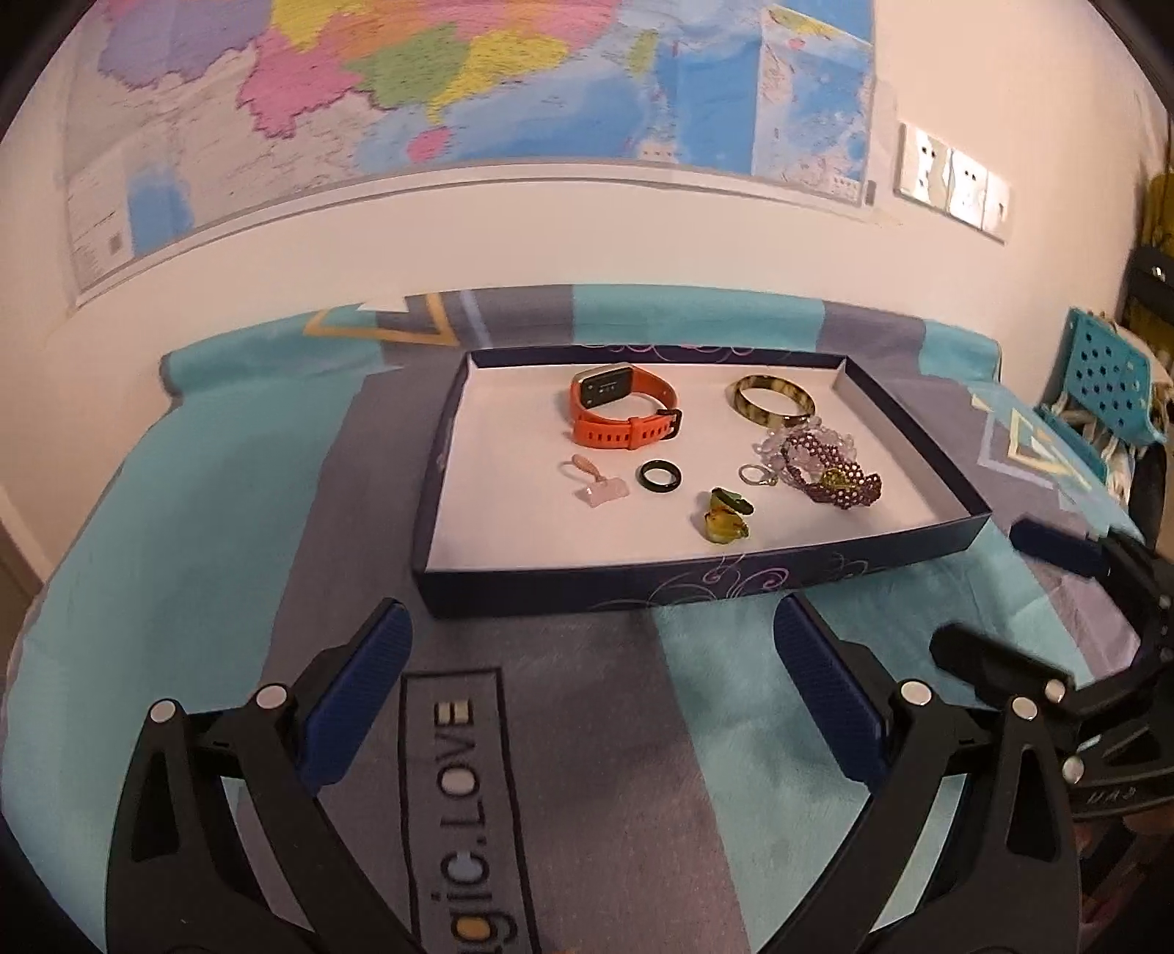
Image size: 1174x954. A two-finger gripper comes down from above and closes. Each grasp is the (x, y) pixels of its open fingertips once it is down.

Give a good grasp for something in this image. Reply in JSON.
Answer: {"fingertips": [[683, 507], [772, 537]]}

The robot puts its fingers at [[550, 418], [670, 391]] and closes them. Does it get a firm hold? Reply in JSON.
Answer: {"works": true}

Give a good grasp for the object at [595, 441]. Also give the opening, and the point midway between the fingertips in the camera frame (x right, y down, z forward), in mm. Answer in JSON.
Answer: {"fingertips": [[563, 390], [645, 462]], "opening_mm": 87, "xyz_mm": [5, -30, 266]}

